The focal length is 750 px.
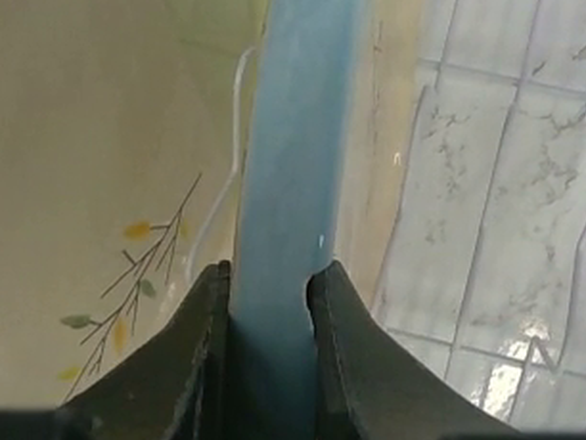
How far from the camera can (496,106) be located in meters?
0.32

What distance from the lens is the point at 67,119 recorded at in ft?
0.64

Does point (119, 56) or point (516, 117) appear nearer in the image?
point (119, 56)

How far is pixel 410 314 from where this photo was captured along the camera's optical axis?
331mm

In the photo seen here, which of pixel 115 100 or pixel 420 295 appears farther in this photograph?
pixel 420 295

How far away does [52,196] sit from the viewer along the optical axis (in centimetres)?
19.7

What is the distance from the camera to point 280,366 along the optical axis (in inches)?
4.25

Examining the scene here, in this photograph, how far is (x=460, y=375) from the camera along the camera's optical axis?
332 millimetres

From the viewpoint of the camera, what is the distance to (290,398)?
10.7cm

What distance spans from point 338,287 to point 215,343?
0.03 meters

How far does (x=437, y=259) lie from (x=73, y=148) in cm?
17.9

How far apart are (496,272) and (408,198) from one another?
0.163ft

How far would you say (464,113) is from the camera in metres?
0.32

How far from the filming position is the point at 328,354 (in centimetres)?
9.6

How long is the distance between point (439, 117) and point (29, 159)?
188 millimetres

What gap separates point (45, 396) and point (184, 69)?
0.11 meters

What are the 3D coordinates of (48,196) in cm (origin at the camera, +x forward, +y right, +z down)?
(19.6, -6.4, -0.6)

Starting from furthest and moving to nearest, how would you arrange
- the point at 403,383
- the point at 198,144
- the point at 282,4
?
1. the point at 198,144
2. the point at 282,4
3. the point at 403,383

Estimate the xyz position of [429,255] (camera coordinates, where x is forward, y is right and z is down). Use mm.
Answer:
(327, 59, 15)

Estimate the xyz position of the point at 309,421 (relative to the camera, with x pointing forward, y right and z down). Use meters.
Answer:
(0.107, 0.002, 0.028)

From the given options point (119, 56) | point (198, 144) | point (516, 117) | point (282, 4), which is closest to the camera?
point (282, 4)
